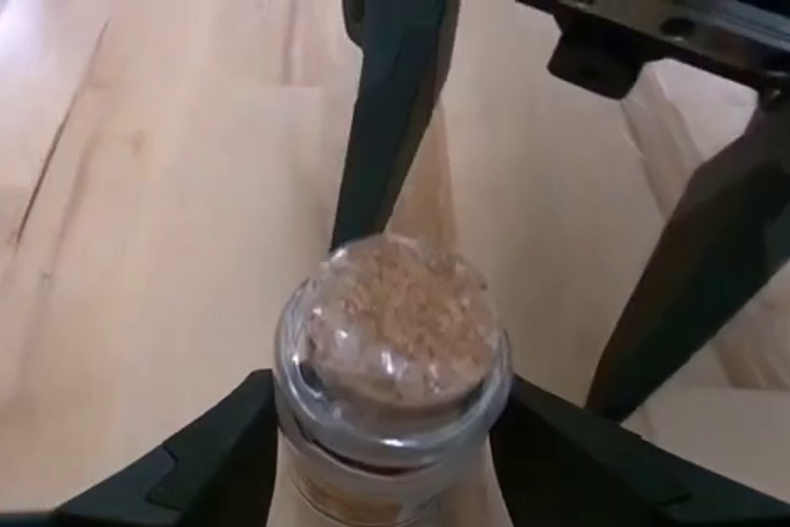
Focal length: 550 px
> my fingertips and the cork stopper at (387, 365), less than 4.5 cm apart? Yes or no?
yes
